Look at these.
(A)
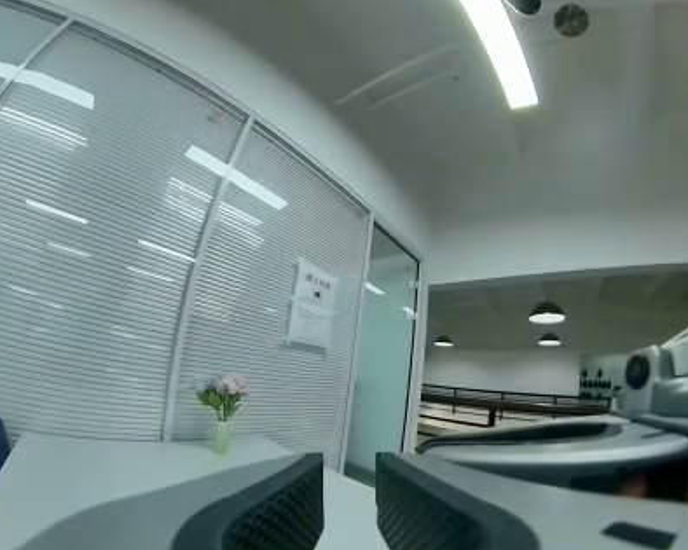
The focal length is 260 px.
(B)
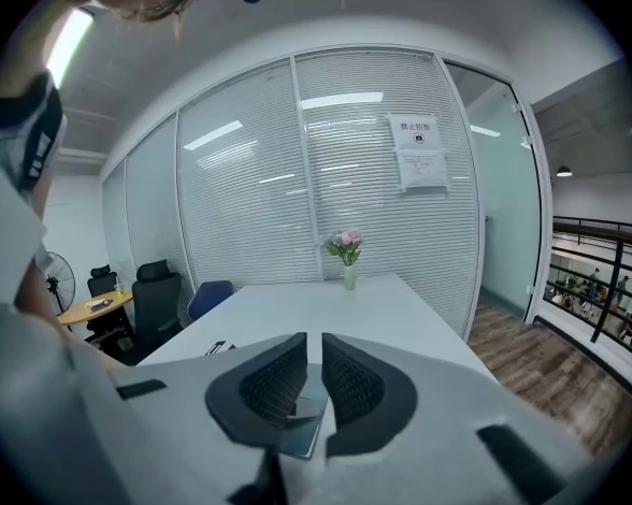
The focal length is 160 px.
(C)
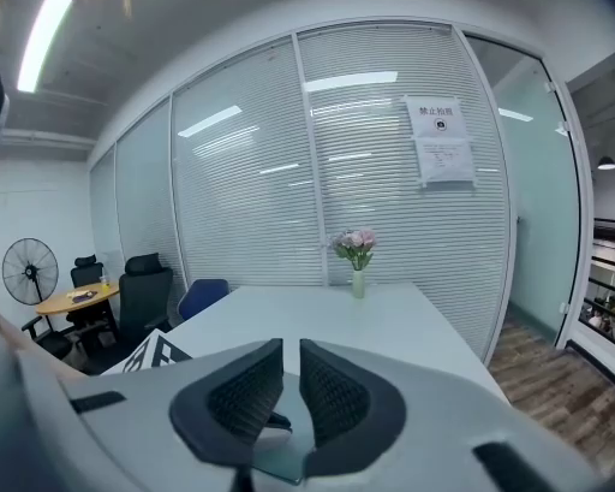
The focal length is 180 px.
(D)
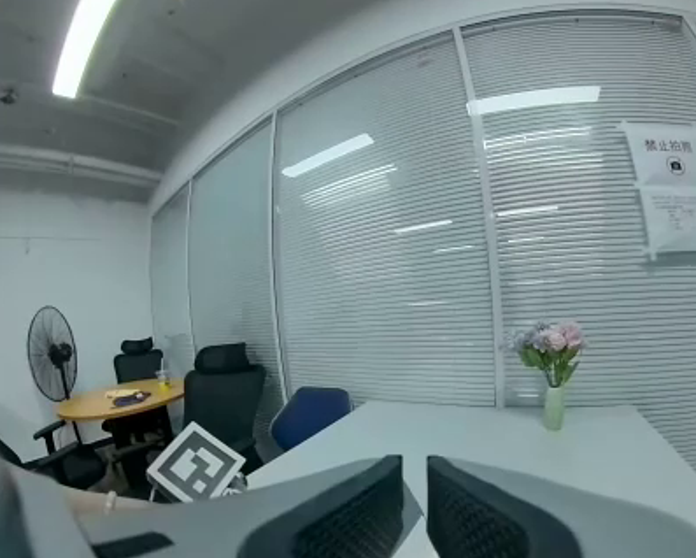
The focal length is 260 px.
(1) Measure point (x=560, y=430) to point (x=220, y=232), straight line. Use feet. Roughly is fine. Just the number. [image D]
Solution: 7
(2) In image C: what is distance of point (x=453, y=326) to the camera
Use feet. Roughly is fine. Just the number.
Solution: 3
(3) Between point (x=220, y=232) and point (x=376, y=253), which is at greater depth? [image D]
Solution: point (x=220, y=232)
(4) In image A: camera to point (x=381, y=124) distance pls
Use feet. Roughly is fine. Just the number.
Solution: 8
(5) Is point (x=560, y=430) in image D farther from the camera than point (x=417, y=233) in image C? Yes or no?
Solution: no
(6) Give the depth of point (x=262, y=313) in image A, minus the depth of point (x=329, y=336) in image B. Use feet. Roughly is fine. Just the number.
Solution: 4
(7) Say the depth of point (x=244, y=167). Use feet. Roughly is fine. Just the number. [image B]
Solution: 3
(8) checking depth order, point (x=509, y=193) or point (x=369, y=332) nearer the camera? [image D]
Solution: point (x=509, y=193)
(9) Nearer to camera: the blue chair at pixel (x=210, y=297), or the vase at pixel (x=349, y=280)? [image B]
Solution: vase
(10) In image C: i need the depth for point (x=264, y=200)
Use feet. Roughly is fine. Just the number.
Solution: 3
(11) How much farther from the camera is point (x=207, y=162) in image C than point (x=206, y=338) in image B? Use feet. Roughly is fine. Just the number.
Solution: 2
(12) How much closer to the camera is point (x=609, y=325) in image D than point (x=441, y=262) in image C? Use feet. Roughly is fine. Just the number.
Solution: 1
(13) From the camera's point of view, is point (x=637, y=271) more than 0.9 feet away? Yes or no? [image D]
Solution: yes
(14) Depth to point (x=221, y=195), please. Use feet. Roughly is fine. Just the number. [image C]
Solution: 4
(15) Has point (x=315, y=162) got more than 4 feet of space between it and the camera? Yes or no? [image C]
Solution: no
